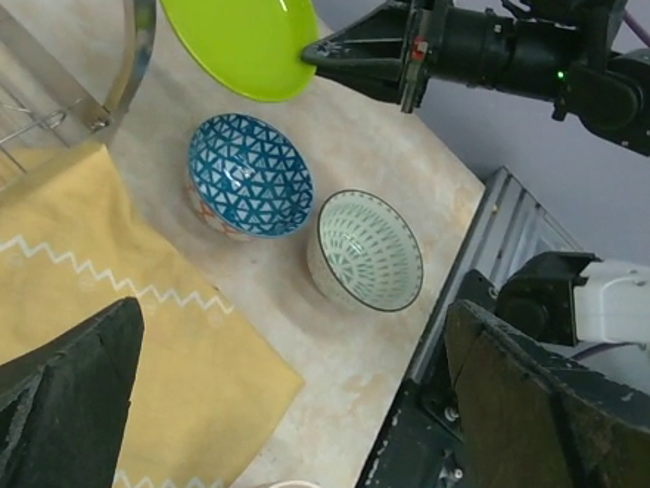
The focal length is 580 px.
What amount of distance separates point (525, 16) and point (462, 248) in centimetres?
31.3

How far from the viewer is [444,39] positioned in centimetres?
43.7

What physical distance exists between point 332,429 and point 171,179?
25.1 cm

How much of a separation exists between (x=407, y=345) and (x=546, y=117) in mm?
378

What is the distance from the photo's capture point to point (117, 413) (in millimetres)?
126

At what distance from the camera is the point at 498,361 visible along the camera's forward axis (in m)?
0.11

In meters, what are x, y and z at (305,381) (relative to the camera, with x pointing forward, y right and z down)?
(0.483, -0.017, 0.115)

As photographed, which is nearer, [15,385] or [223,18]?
[15,385]

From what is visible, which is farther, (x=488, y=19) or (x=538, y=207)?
(x=538, y=207)

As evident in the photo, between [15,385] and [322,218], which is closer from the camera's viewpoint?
[15,385]

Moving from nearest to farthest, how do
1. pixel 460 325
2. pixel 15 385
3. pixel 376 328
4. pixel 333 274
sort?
1. pixel 15 385
2. pixel 460 325
3. pixel 333 274
4. pixel 376 328

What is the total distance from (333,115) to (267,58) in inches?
9.11

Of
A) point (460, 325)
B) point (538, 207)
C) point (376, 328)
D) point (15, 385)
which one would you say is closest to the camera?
point (15, 385)

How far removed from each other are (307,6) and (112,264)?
0.25 metres

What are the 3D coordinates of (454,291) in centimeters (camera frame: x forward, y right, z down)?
(63.9, 14.1, 5.2)

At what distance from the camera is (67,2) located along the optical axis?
19.92 inches

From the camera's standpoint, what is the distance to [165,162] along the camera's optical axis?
0.49 metres

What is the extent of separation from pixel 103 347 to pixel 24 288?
0.949 ft

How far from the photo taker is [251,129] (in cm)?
50.0

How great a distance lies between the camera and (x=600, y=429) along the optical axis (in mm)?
76

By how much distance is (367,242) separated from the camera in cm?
56.1

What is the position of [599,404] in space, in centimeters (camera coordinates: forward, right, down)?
(8.3, 3.9, 2.3)

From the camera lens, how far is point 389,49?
1.474 ft
